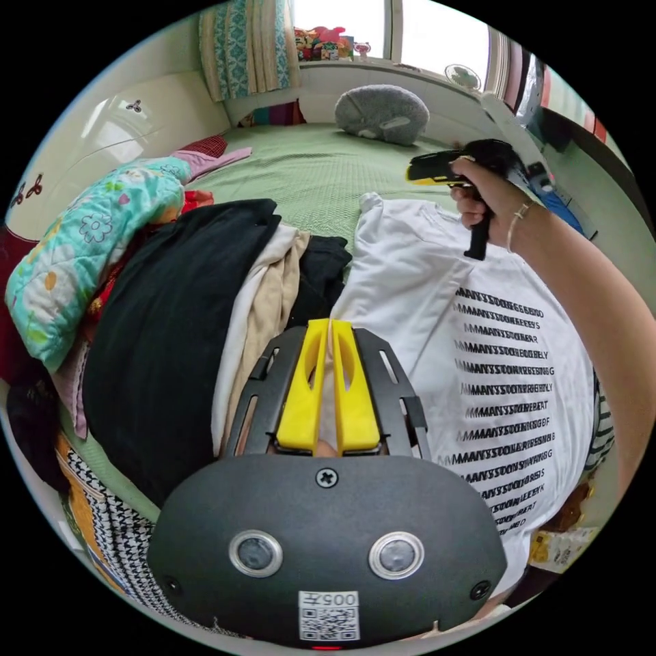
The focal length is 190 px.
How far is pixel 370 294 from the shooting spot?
21.2 cm

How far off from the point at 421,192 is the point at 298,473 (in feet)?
1.82

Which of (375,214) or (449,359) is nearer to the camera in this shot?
(449,359)

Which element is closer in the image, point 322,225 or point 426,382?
point 426,382

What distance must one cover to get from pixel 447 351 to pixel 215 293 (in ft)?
0.80

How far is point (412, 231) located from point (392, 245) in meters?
0.07

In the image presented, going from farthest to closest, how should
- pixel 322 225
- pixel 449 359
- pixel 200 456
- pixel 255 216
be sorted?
pixel 322 225 → pixel 449 359 → pixel 255 216 → pixel 200 456

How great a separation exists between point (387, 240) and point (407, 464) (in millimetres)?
294

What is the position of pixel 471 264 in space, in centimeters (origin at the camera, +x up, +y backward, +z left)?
(11.8, -26.4, -24.0)

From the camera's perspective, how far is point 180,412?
94 mm

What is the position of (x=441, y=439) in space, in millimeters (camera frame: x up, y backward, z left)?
(-120, -177, -125)

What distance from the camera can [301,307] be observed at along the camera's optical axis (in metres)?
0.18

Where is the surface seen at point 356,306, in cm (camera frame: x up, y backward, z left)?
(2.8, -19.9, -2.7)

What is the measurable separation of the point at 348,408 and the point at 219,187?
26.08 inches

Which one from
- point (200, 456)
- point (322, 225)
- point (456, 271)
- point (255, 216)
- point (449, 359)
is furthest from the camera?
point (322, 225)

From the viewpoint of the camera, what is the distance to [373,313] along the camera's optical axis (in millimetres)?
208

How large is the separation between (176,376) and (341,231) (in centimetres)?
29.3

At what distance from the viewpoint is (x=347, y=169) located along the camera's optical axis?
0.41 metres

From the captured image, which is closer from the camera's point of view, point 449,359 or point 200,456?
point 200,456

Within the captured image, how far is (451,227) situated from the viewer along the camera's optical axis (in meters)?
0.30

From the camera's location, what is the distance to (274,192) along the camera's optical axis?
372 millimetres

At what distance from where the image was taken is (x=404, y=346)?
201 millimetres

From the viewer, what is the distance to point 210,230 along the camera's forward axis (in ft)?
0.54
